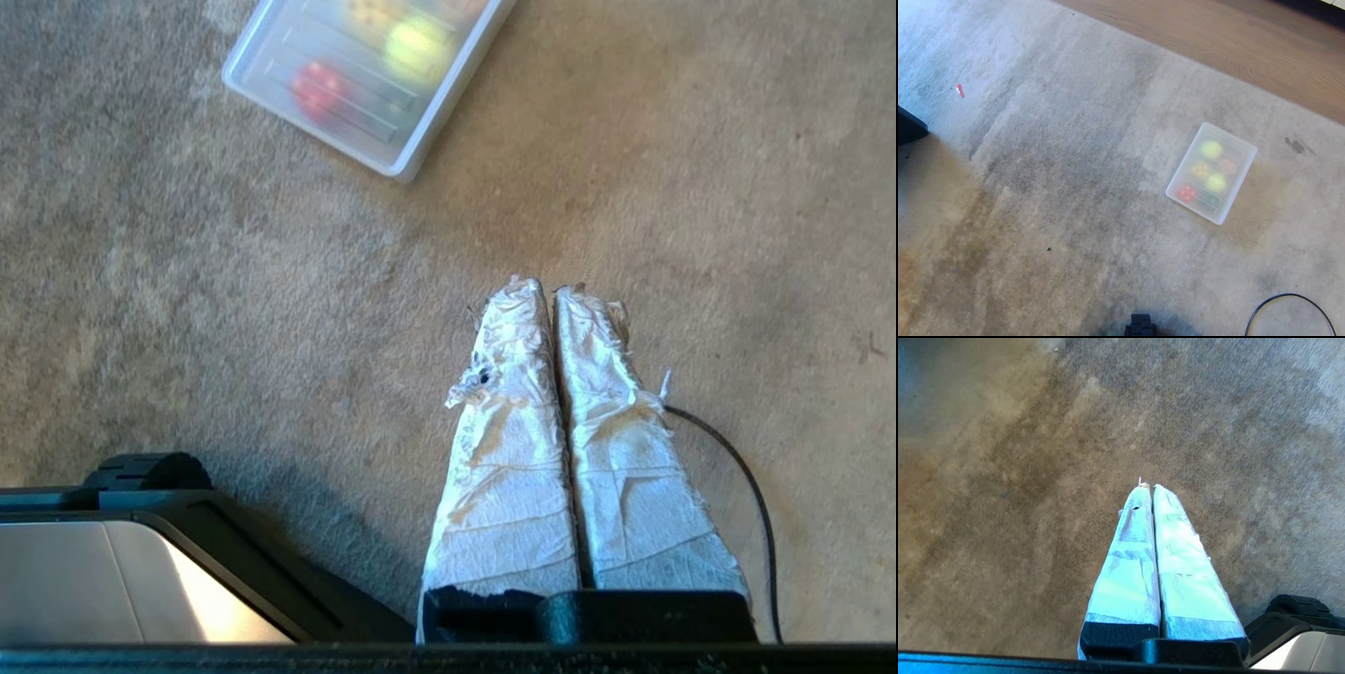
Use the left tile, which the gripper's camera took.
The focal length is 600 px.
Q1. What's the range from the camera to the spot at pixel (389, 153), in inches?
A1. approximately 20.4 in

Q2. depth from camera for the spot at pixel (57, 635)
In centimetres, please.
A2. approximately 35.4 cm

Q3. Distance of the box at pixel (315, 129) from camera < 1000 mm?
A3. yes

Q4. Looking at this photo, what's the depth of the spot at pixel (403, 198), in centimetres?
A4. approximately 58.4 cm

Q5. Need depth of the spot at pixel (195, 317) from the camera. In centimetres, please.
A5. approximately 60.6 cm

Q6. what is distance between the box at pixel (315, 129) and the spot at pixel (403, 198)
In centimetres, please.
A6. approximately 10.6 cm

